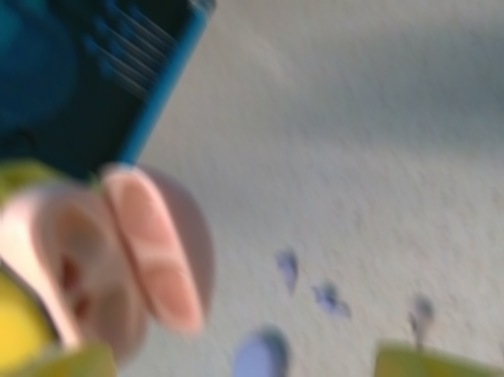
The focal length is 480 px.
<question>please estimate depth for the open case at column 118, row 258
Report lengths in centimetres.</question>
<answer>11.8</answer>
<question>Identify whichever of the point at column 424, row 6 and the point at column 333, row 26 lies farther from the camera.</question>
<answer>point at column 333, row 26</answer>
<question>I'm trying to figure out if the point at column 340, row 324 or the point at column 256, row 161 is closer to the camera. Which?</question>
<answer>point at column 340, row 324</answer>
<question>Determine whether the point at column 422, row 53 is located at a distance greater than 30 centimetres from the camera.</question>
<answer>Yes</answer>
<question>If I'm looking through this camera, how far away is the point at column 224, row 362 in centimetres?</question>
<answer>44.7</answer>
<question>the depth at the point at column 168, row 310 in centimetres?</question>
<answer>12.3</answer>
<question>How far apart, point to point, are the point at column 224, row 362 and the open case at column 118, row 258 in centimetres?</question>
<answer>36.0</answer>
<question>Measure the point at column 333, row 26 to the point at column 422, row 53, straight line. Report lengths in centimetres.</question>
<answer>14.3</answer>
